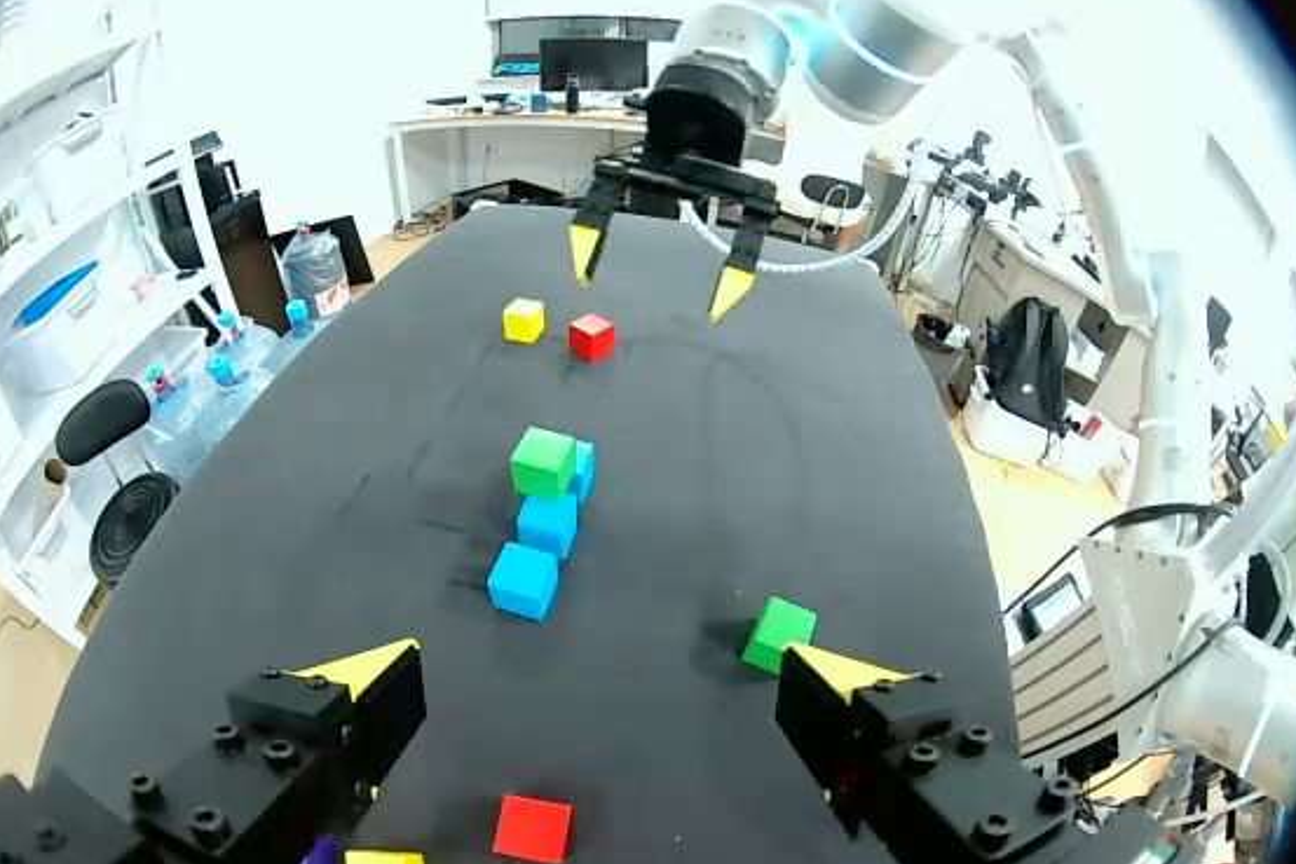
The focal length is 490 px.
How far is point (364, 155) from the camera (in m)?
2.132
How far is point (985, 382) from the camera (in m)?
1.423
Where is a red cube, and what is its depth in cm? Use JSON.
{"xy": [533, 823], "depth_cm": 17.5}
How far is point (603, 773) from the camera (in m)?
0.217
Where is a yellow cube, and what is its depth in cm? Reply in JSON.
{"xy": [526, 312], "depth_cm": 44.6}
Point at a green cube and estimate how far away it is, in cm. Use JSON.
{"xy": [788, 624], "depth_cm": 24.5}
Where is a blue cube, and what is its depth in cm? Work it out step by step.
Pixel: (526, 574)
Endpoints: (512, 613), (533, 548)
Span in the image = sqrt((533 - 512)**2 + (613 - 548)**2) = 68 px
Real span ~ 3.9 cm
Distance from the camera = focal length * real span / span in the image = 490 * 3.9 / 68 = 28.1 cm
